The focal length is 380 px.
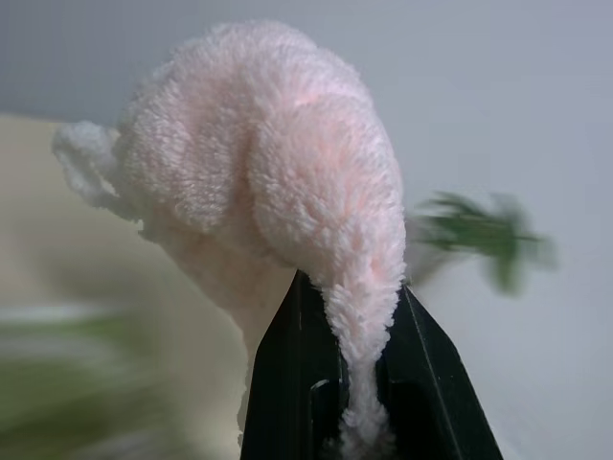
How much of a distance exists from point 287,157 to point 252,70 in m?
0.025

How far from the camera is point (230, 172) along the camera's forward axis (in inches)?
3.19

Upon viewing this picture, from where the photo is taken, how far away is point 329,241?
0.217 ft

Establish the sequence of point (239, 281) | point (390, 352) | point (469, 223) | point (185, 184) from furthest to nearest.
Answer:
point (469, 223) > point (239, 281) > point (185, 184) > point (390, 352)

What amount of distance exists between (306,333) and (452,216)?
0.487 meters

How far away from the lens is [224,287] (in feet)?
0.395

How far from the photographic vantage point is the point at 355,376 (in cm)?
6.1

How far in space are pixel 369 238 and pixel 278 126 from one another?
2.8 cm

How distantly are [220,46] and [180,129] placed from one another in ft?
0.069

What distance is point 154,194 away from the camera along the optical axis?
0.292ft

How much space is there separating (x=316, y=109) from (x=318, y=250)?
2.8cm

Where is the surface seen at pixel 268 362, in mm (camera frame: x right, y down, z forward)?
(-6, 21, 60)

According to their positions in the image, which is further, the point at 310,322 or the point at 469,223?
the point at 469,223

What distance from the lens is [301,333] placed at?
0.062 meters

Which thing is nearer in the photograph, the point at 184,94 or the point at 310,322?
the point at 310,322

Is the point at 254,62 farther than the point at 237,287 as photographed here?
No

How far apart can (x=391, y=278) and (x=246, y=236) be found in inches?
1.33

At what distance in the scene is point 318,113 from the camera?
7.3cm

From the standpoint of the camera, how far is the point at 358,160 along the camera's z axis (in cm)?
6.9

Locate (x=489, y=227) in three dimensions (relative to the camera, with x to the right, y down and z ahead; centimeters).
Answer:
(24.0, -0.6, 49.1)

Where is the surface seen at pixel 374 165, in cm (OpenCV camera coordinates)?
(1.2, -1.2, 6.9)

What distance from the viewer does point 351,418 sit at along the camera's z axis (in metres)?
0.060

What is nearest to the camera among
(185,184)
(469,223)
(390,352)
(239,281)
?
(390,352)
